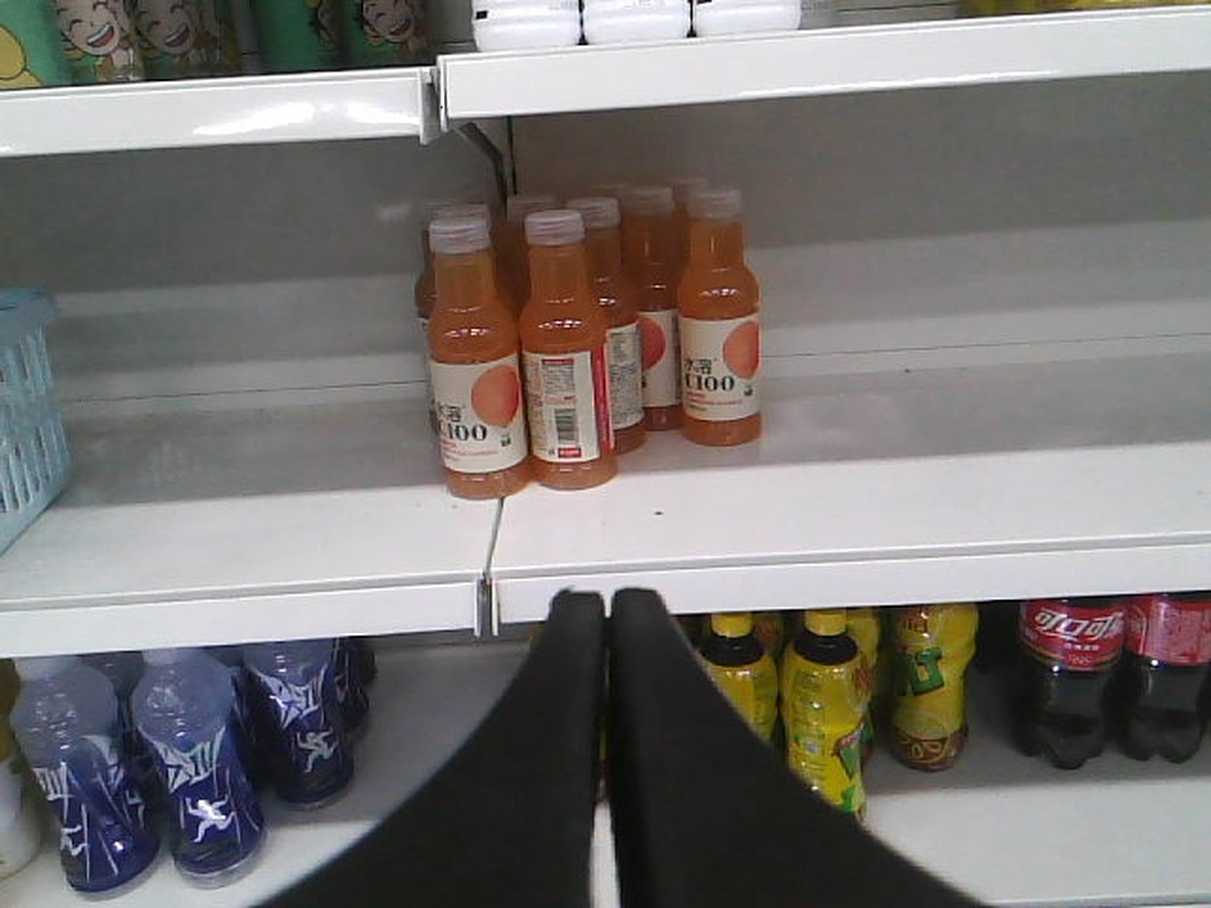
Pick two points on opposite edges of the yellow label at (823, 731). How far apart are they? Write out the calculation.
True span ~ 5.4 cm
Edge pixels: (786, 730), (859, 733)
Span in the image = sqrt((859 - 786)**2 + (733 - 730)**2) = 73 px
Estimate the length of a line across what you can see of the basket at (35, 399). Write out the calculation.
True span ~ 16.6 cm
Edge pixels: (35, 290), (35, 517)
Span in the image = 517 - 290 = 227 px
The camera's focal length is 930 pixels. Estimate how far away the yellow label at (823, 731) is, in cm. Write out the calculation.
Distance from the camera = focal length * true span / span in the image = 930 * 5.4 / 73 = 68.8 cm
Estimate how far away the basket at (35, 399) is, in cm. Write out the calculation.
Distance from the camera = focal length * true span / span in the image = 930 * 16.6 / 227 = 68.0 cm
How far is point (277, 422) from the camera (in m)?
0.857
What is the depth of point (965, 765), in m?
0.813
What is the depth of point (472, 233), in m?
0.626
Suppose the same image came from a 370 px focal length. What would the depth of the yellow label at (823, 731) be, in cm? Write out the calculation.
Distance from the camera = focal length * true span / span in the image = 370 * 5.4 / 73 = 27.4 cm
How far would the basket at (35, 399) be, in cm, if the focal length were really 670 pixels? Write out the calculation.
Distance from the camera = focal length * true span / span in the image = 670 * 16.6 / 227 = 49.0 cm
